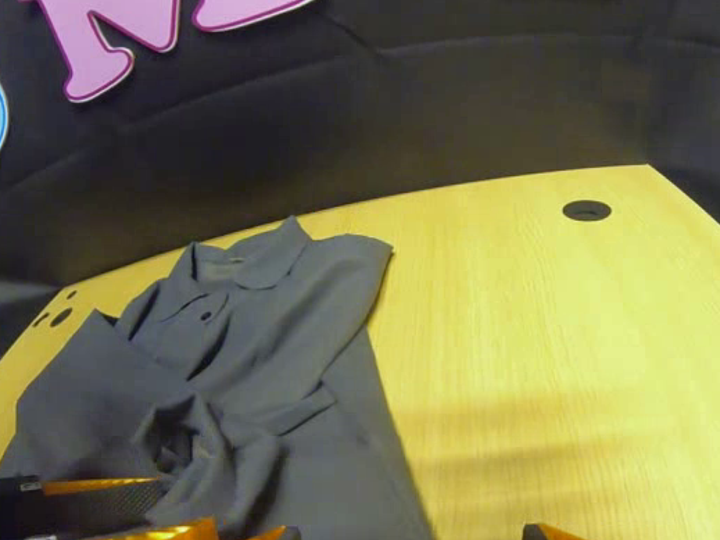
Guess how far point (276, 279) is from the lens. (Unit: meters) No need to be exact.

It's about 0.52 m away.

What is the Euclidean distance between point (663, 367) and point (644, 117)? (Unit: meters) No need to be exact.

Best guess: 0.45 m.

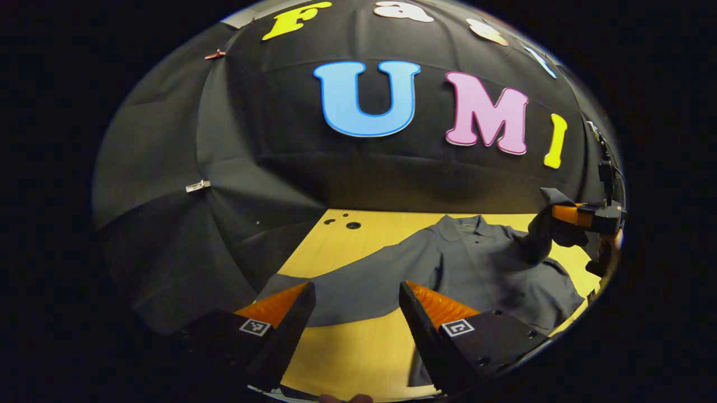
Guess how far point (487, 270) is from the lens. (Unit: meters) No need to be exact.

It's about 0.37 m away.

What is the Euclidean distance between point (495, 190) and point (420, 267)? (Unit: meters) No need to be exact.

Best guess: 0.53 m.

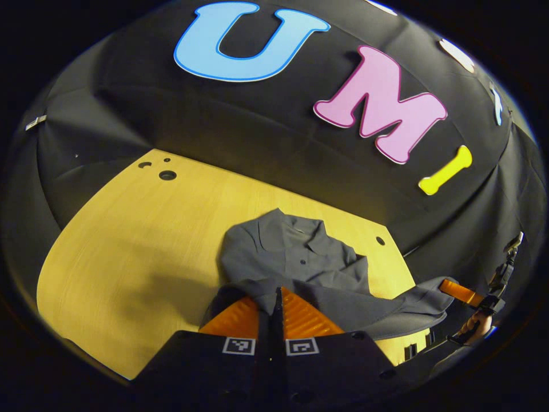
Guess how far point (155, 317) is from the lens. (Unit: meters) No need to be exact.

It's about 0.20 m away.

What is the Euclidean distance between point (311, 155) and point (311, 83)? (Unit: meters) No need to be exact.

Best guess: 0.24 m.

